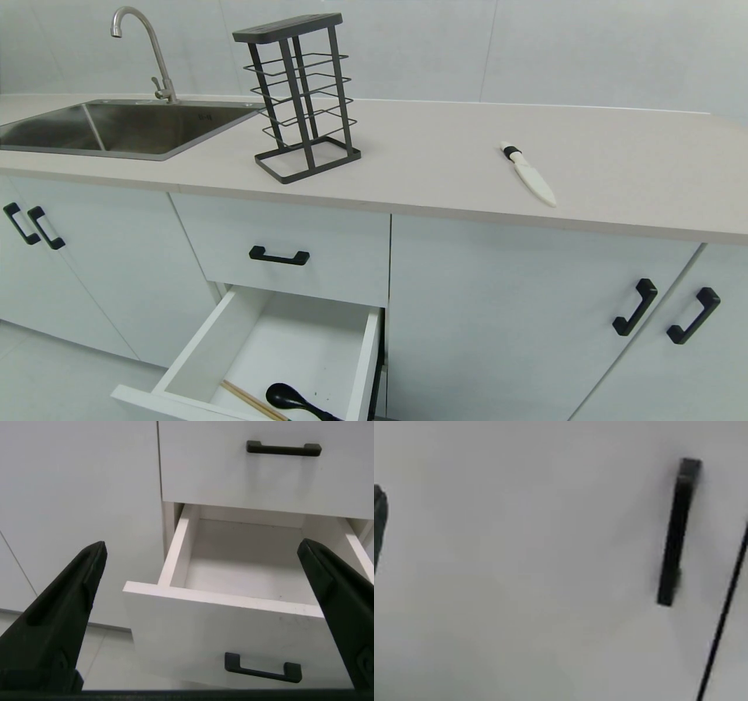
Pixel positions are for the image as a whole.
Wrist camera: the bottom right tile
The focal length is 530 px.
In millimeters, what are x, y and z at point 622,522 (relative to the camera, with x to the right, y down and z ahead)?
(40, -26, 345)

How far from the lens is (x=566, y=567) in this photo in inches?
15.35

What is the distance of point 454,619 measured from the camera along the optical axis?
18.94 inches

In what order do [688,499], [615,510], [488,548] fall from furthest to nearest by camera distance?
[488,548], [615,510], [688,499]

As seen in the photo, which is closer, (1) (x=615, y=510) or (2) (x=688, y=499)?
(2) (x=688, y=499)

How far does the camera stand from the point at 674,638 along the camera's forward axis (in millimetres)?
392

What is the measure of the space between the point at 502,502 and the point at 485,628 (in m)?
0.143

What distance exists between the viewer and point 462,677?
0.533 m

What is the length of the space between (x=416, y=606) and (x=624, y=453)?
10.60 inches

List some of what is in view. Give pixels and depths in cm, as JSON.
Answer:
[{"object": "cabinet doors", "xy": [523, 549], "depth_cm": 39.4}]

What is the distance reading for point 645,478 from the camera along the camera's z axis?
0.319 m

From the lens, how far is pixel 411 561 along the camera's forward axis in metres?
0.455

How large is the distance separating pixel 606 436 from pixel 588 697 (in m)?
0.251

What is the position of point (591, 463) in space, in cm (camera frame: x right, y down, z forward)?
(1.9, -6.1, 32.6)

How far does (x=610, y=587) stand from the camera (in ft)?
1.259

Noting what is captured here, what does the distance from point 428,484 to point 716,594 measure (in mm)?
221

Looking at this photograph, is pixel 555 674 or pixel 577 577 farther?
pixel 555 674

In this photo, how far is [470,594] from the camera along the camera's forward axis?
0.451 m
